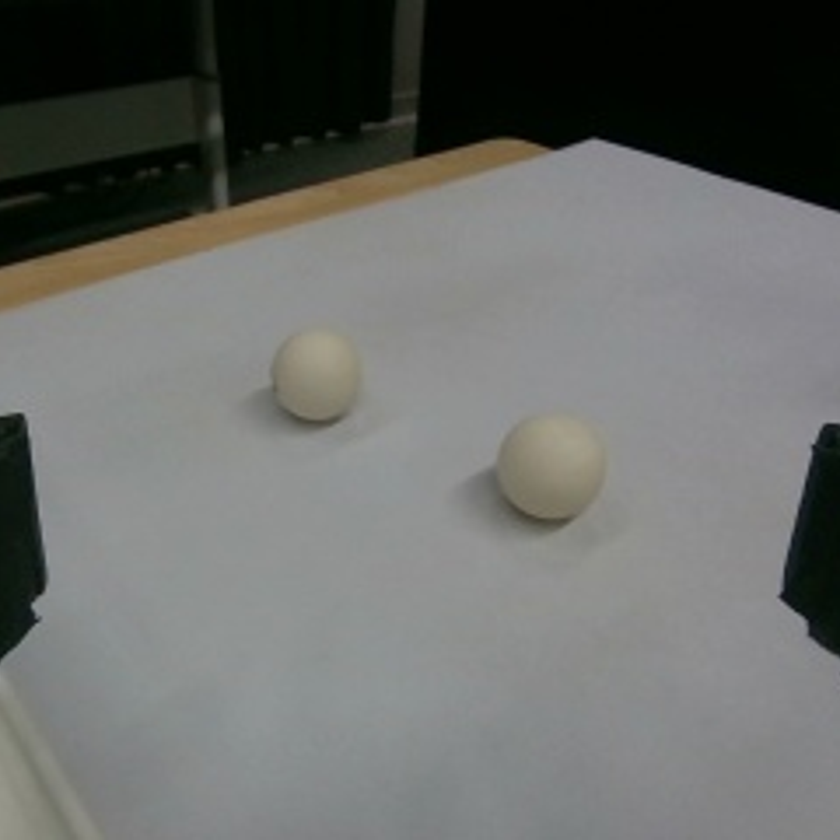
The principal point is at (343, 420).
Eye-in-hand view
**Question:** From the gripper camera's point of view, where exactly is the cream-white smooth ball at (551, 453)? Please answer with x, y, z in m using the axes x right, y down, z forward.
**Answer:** (0.075, 0.012, 0.274)

